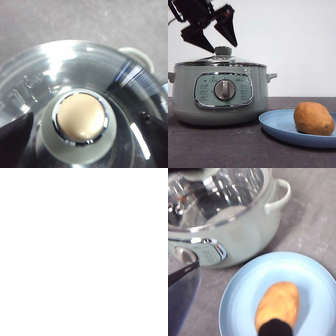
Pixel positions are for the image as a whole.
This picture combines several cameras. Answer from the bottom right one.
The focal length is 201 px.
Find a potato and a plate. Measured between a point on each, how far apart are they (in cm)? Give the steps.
Potato: pixel (277, 304), depth: about 29.1 cm
Plate: pixel (317, 291), depth: about 35.1 cm
Gap across the image: about 7.1 cm
Depth gap = 35.1 - 29.1 = 6.0 cm
Distance = sqrt(gap across the image^2 + depth gap^2) = sqrt(7.1^2 + 6.0^2) = 9.3 cm
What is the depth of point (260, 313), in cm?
29.1
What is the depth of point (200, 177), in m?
0.346
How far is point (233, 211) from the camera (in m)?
0.483
